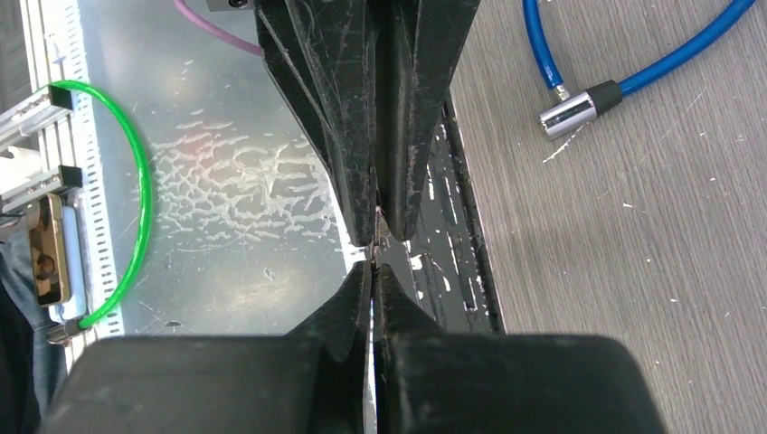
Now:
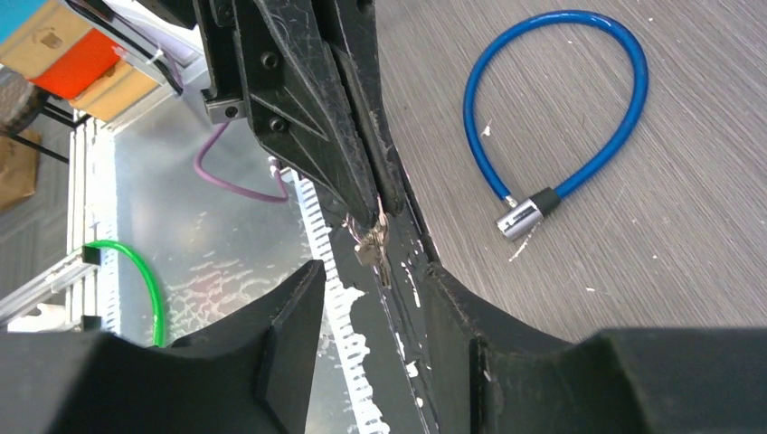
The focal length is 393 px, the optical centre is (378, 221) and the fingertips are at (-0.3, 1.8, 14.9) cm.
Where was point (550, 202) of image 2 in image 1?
[609, 100]
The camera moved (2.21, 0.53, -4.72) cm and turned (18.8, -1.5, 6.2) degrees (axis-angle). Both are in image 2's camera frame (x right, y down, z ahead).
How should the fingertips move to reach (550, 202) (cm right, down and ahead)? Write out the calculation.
Match in image 1: (609, 100)
Lens distortion: small
Without the rotation = (609, 100) rotated by (-18.8, 1.5, -6.2) degrees = (603, 208)
Parallax in x = 603 - 550 = 53 px
Pixels from centre = 603 - 378 = 225 px
Depth = (focal length · move right - pixels from centre · move ahead) / parallax = (393 · 2.21 - 225 · (-4.72)) / 53 = (868.53 - (-1062)) / 53 = 1930.53 / 53 = 36.4 cm
Right of the camera = (x - centre x) · depth / focal length = (550 - 378) · 36.4 / 393 = 15.9 cm
Down from the camera = (y - centre y) · depth / focal length = (202 - 221) · 36.4 / 393 = -1.8 cm
Offset = (right, down, depth) - fingertips = (15.9, -1.8, 36.4) - (-0.3, 1.8, 14.9) = (16.2, -3.6, 21.5) cm
Would closing now pinch that exact spot? no
